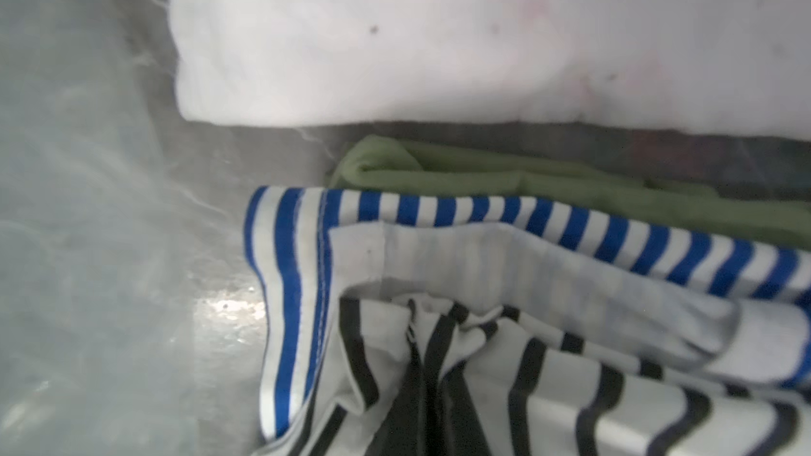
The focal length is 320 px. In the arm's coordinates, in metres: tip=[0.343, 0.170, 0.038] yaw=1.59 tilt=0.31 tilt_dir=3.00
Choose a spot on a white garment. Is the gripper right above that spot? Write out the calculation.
White garment: pixel (694, 21)
Going straight down, the gripper lands at: (421, 379)
Error right in the image: about 0.068 m
Error up in the image: about 0.092 m
Image right, in the arm's axes = (cos(yaw), sin(yaw)) = (cos(1.59), sin(1.59)) = (-0.019, 1.000)
Image up, in the arm's axes = (-sin(yaw), cos(yaw)) = (-1.000, -0.019)
Move = error right * image right + error up * image up = 0.068 * (-0.019, 1.000) + 0.092 * (-1.000, -0.019) = (-0.093, 0.066) m
New position = tip + move = (0.343, 0.170) + (-0.093, 0.066) = (0.250, 0.236) m
Distance to move = sqrt((-0.093)^2 + 0.066^2) = 0.114 m
Lined up (within 0.02 m)? 0.114 >= 0.02, so no
